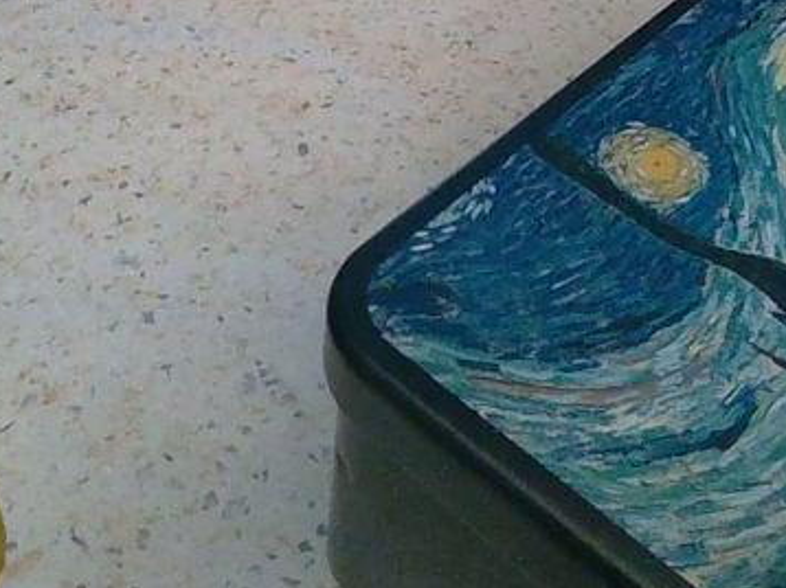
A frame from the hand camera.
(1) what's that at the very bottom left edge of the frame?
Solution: Part of something yellow, mostly cut off
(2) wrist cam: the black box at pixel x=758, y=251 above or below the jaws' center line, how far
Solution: Just 0.6 centimeters up.
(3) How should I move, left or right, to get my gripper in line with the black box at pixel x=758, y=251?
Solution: Right, judging by the image.
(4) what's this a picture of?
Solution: The corner of a dark box with a swirly blue painted-style design on top, sitting on a pale speckled surface.
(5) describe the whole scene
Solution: A dark container with rounded corners comes in from the right, its top covered in a Starry Night style print of blue and teal swirls with a yellow star. It rests on a light surface flecked with grey and tan. The left side is mostly bare, apart from a sliver of something yellow at the lower edge.
